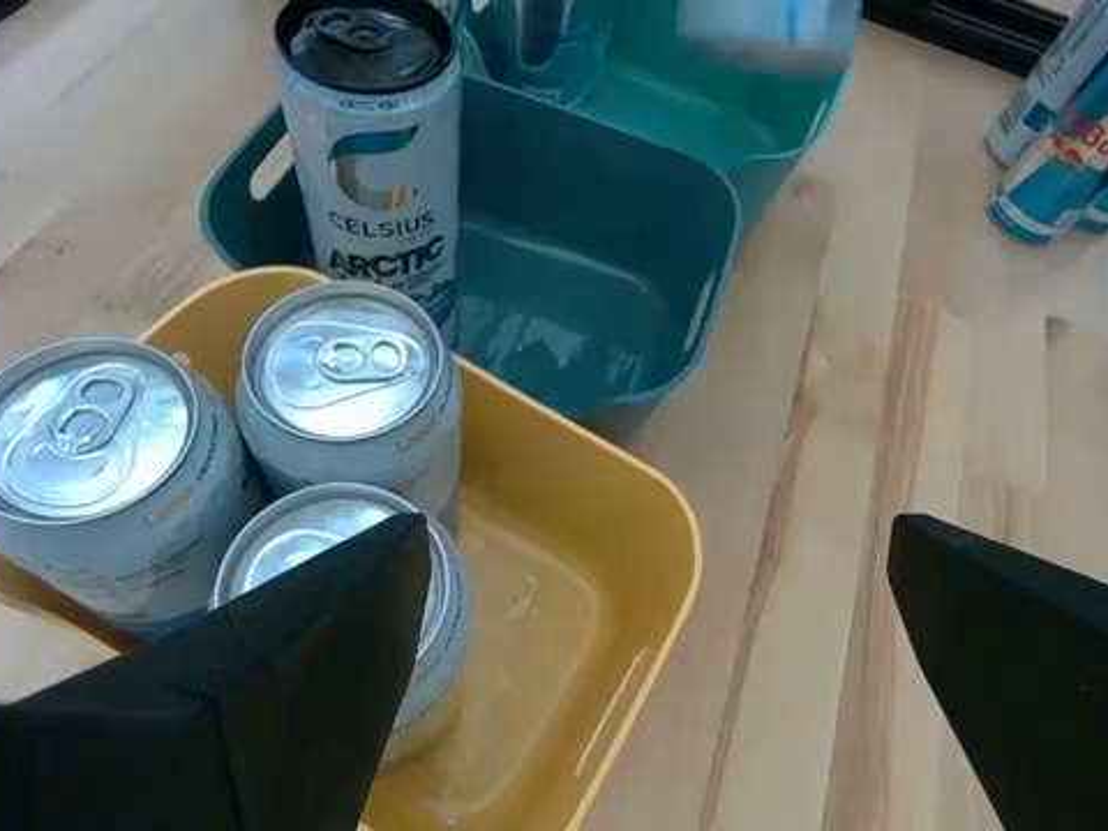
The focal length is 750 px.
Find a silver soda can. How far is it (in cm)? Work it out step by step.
Location: (368, 54)
Endpoints: (296, 170), (458, 170)
Apparent span = 458 - 296 = 162 px
Physical span ≈ 5.4 cm
Distance = focal length · physical span / apparent span = 750 · 5.4 / 162 = 25.0 cm
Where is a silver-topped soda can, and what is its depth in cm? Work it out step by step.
Location: (100, 458)
Endpoints: (42, 577), (176, 364)
Apparent span = √((176 - 42)² + (577 - 364)²) = 252 px
Physical span ≈ 6.2 cm
Distance = focal length · physical span / apparent span = 750 · 6.2 / 252 = 18.5 cm
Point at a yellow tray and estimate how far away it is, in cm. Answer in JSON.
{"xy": [578, 532], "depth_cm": 30.3}
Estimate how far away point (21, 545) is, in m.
0.180
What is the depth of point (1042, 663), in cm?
7.9
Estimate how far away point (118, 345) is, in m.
0.204
